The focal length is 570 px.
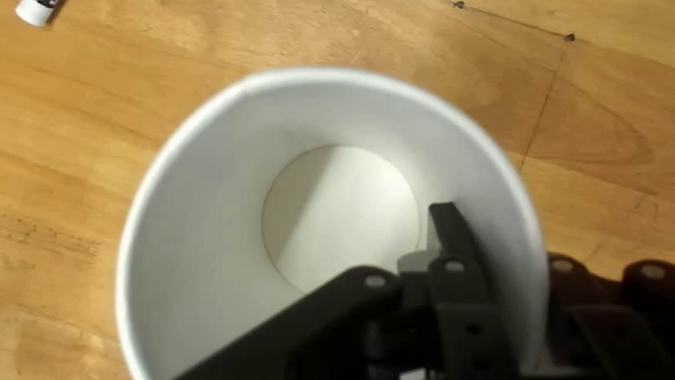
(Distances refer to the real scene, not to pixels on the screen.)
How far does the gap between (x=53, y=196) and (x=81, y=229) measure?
0.031 m

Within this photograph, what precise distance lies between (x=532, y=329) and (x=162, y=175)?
93 millimetres

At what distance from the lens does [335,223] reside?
0.707ft

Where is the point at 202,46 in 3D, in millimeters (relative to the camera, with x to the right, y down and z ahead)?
(-89, -95, 378)

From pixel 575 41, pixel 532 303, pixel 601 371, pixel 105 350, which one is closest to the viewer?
pixel 601 371

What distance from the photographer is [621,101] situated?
334mm

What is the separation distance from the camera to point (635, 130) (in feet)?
1.104

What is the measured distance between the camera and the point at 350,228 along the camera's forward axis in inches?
8.48

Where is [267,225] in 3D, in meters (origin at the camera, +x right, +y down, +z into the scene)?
(-0.026, 0.013, 0.217)

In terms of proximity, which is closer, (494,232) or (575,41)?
(494,232)

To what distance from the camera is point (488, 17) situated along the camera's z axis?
33.8 cm

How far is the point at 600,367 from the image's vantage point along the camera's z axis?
8.8 centimetres

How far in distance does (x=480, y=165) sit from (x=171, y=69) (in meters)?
0.297

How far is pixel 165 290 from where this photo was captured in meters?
0.156

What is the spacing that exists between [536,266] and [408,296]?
0.094ft

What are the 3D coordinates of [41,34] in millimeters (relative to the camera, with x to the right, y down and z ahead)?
(-204, -108, 398)

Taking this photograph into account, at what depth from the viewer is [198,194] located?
16.5cm

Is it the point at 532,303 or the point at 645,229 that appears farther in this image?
the point at 645,229

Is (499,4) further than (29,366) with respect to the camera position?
No

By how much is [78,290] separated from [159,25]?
0.685 ft

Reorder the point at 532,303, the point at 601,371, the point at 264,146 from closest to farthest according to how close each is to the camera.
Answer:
the point at 601,371 < the point at 532,303 < the point at 264,146

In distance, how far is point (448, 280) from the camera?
12.2cm

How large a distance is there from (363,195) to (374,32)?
0.175m
